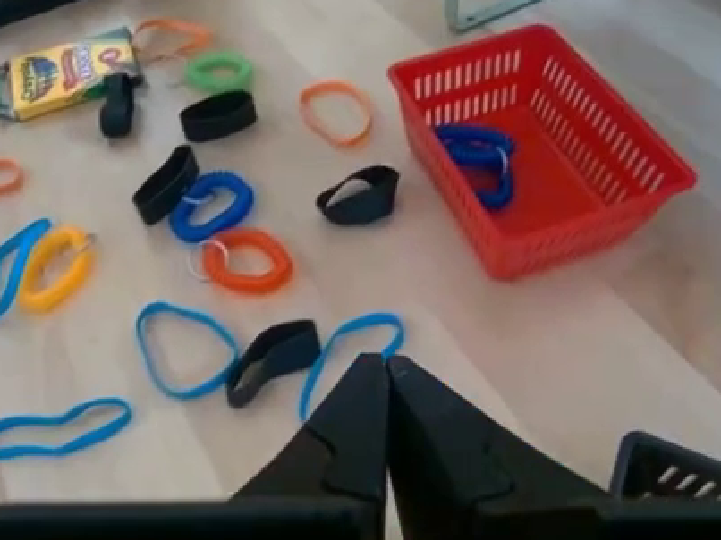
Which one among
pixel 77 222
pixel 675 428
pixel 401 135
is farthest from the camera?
pixel 401 135

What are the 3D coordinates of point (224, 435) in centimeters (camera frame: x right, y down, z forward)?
(-6.9, 8.4, 28.9)

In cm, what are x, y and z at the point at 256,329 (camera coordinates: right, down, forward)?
(-5.8, 3.4, 32.3)

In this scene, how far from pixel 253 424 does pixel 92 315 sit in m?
0.122

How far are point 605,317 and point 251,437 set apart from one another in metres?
0.200

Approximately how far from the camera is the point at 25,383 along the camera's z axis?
30.8 cm

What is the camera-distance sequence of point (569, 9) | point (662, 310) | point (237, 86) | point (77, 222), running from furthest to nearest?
point (569, 9)
point (237, 86)
point (77, 222)
point (662, 310)

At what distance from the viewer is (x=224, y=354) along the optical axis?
315 mm

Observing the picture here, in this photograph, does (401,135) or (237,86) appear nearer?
(401,135)

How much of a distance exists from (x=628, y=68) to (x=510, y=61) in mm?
115

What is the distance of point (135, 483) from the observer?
10.87 inches

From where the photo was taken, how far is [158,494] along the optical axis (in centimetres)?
27.3

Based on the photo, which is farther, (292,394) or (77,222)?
(77,222)

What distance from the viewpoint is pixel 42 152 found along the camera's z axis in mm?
413

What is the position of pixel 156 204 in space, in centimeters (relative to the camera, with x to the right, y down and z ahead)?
(-12.9, -4.1, 36.1)

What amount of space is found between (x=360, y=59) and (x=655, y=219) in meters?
0.245

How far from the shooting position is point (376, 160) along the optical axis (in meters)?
0.396

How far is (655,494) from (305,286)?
0.657ft

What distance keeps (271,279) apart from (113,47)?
0.271 meters

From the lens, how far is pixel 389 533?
260 mm

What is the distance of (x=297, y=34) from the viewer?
1.580 feet

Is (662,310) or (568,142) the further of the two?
(568,142)

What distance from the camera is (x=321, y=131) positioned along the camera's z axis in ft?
1.349
